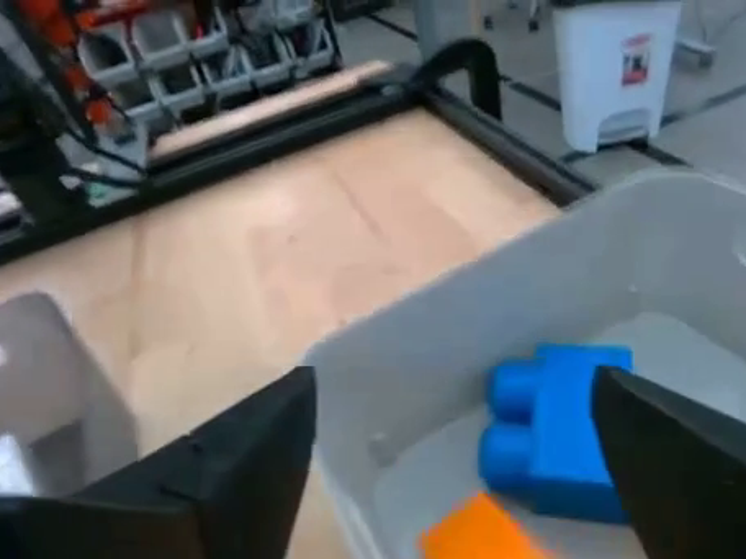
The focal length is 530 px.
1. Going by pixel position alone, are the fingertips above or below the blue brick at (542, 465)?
In the photo, the fingertips are above the blue brick at (542, 465).
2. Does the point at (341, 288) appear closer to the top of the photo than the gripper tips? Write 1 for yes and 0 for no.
1.
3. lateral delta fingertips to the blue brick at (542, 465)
40 mm to the right to line up with the blue brick at (542, 465).
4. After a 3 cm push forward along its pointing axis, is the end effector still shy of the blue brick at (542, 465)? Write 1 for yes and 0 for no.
1
